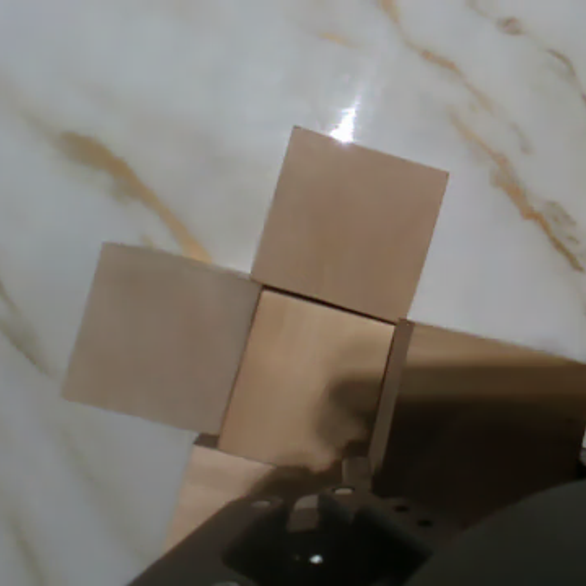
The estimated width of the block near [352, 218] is 0.057 m.
